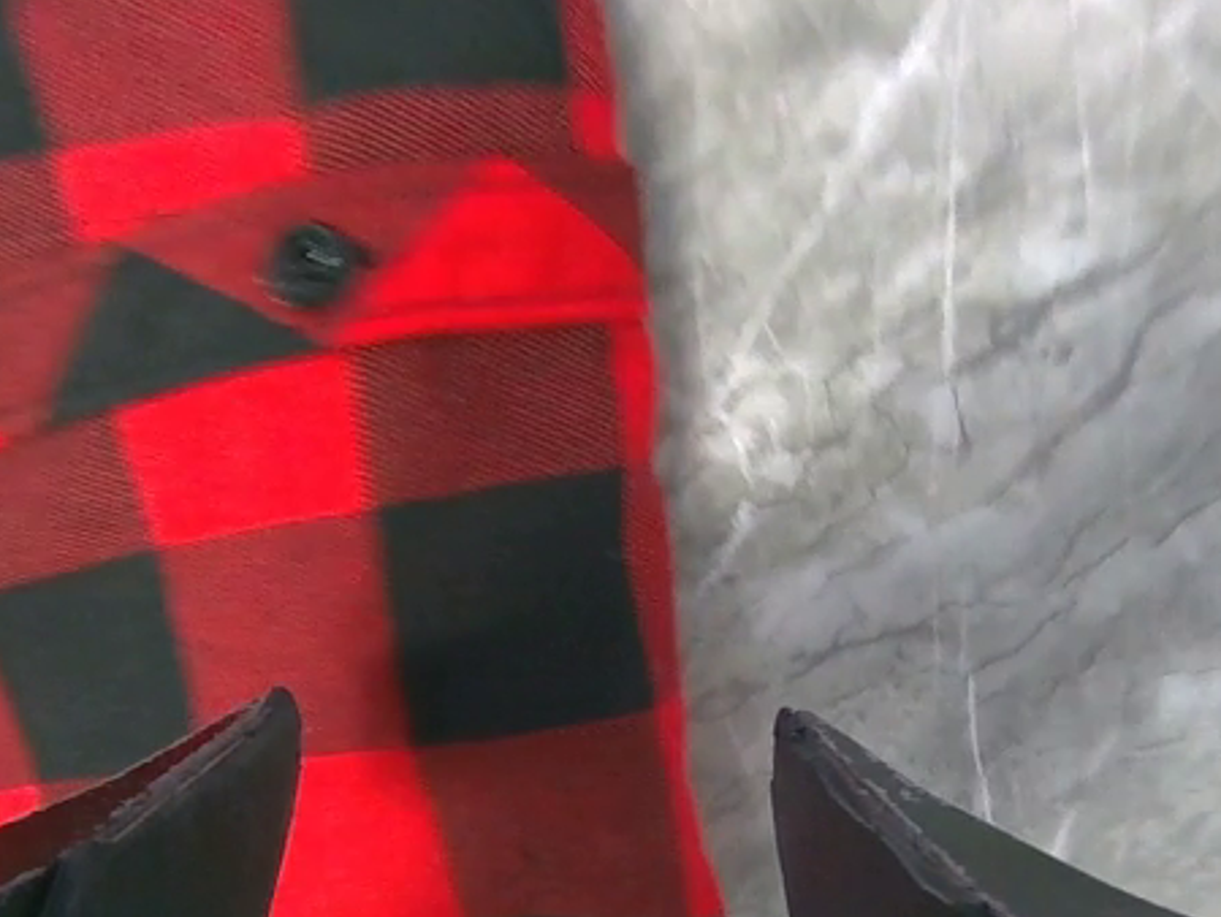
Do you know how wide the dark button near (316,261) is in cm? 1.1 centimeters
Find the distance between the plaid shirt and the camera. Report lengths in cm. 15.8 centimeters
